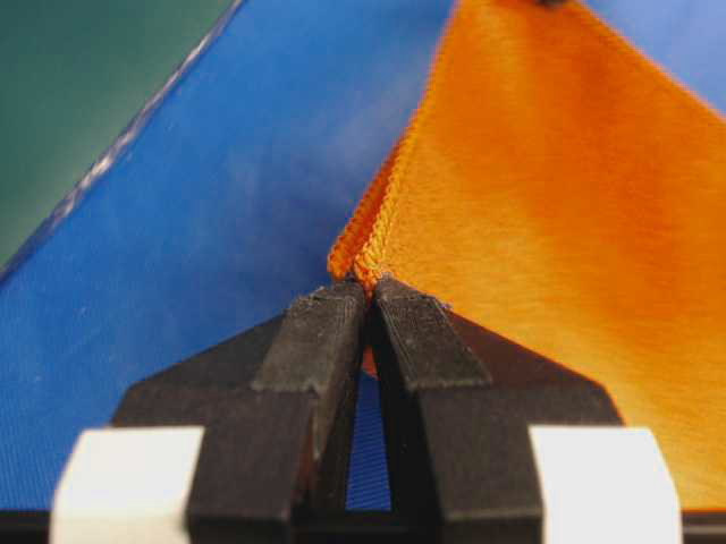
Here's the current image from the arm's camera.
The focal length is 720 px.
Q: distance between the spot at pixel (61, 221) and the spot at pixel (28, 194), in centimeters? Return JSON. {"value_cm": 1.5}
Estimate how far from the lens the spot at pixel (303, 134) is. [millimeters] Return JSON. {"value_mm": 259}
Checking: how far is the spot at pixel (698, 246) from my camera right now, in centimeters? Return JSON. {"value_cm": 22.8}
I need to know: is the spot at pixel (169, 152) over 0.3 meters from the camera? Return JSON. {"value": false}
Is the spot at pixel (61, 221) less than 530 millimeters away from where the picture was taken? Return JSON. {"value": true}
